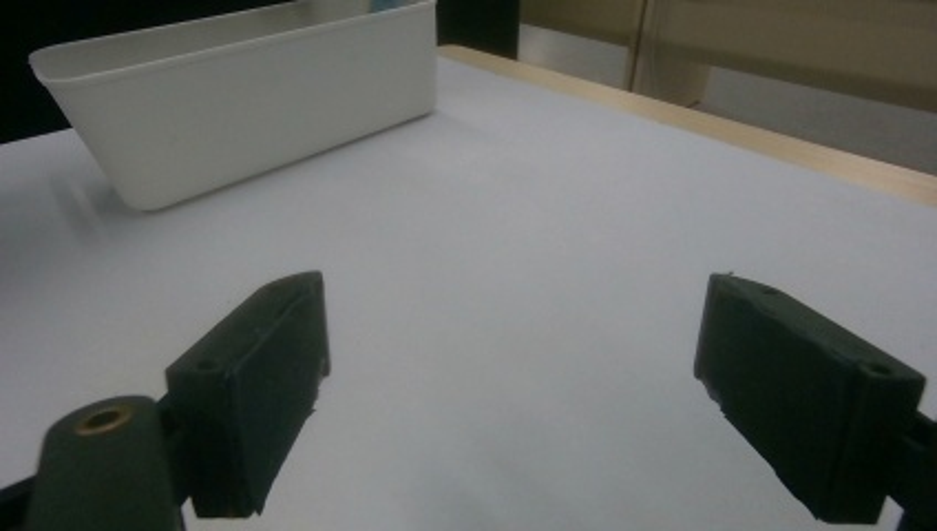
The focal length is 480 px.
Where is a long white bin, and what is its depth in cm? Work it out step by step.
Position in the image: (204, 100)
Edges: (78, 132), (434, 67)
Size in the image = sqrt((434 - 78)**2 + (132 - 67)**2) = 362 px
Actual size ~ 25.9 cm
Depth = focal length * actual size / size in the image = 480 * 25.9 / 362 = 34.3 cm
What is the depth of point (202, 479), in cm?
6.6
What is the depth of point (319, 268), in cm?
28.2
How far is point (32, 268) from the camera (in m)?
0.294
